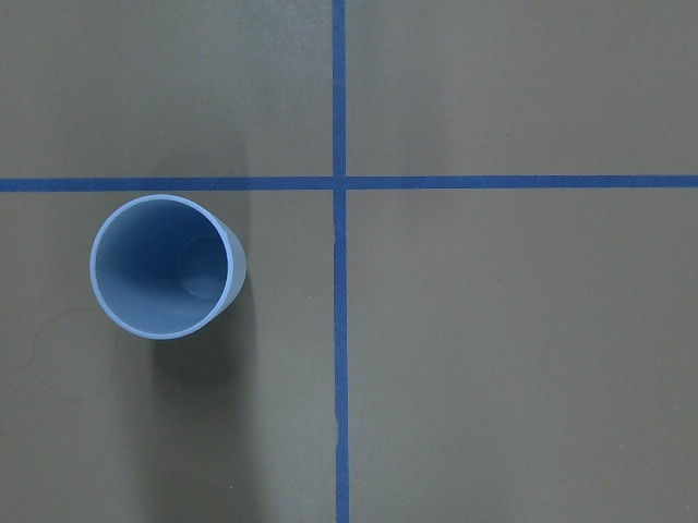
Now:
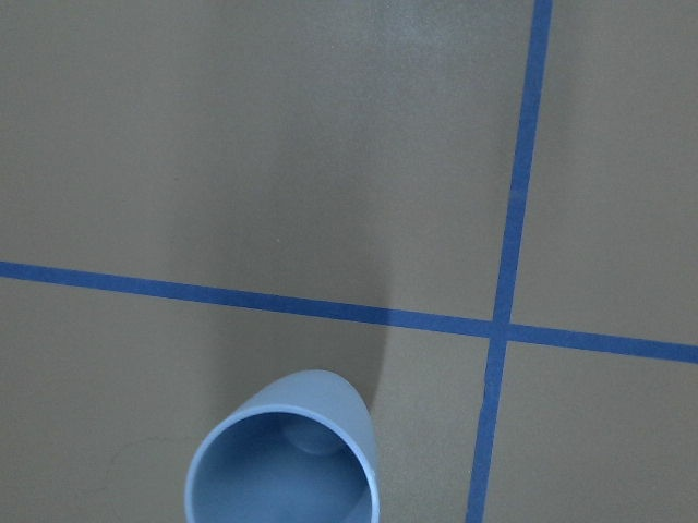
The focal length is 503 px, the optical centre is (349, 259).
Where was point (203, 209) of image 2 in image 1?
[107, 158]
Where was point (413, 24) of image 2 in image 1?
[223, 30]
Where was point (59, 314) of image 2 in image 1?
[12, 246]
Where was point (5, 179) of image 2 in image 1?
out of view
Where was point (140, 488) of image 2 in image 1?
[85, 365]
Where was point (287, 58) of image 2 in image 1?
[149, 58]
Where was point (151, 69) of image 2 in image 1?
[61, 75]
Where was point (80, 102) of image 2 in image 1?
[15, 102]
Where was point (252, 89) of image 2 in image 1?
[129, 79]
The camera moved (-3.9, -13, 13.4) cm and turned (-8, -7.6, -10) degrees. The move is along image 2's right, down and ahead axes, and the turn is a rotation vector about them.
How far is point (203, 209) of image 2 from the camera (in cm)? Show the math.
Same point in image 1: (107, 158)
Lens distortion: small
Without the rotation = (107, 158) rotated by (8, 7.6, 10) degrees = (203, 55)
Parallax in y = 55 − 209 = -154 px
Pixels from centre = 55 − 259 = -204 px
Depth = (focal length × move down − pixels from centre × move ahead) ÷ parallax = (503 × (-13) − (-204) × 13.4) ÷ (-154) = (-6539 − (-2733.6)) ÷ (-154) = -3805.4 ÷ (-154) = 24.7 cm
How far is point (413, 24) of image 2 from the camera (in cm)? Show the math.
Same point in image 1: (223, 30)
Lens distortion: small
Without the rotation = (223, 30) rotated by (8, 7.6, 10) degrees = (335, -70)
Parallax in y = -70 − 24 = -94 px
Pixels from centre = -70 − 259 = -329 px
Depth = (focal length × move down − pixels from centre × move ahead) ÷ parallax = (503 × (-13) − (-329) × 13.4) ÷ (-94) = (-6539 − (-4408.6)) ÷ (-94) = -2130.4 ÷ (-94) = 22.7 cm
